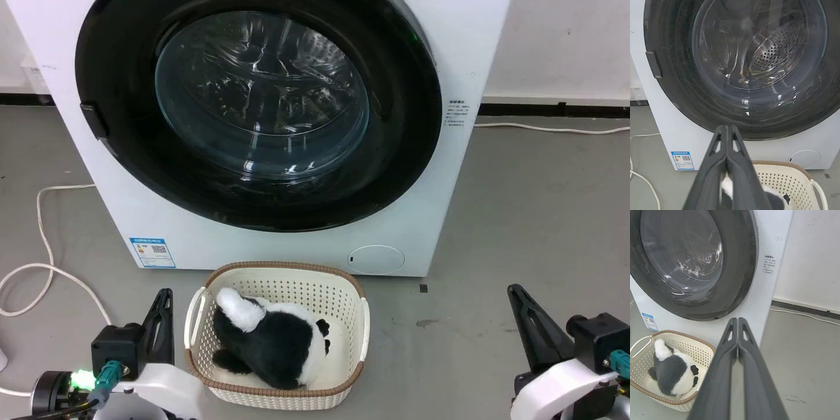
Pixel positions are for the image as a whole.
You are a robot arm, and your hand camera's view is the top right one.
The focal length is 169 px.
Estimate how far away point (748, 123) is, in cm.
46.6
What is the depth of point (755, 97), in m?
0.488
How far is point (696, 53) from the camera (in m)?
0.408
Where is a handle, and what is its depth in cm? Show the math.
Position in the image: (654, 64)
Endpoints: (649, 51), (659, 78)
Size in the image = sqrt((659 - 649)^2 + (78 - 51)^2) = 29 px
Real size ≈ 6.0 cm
Distance from the camera = focal length * real size / size in the image = 169 * 6.0 / 29 = 35.0 cm
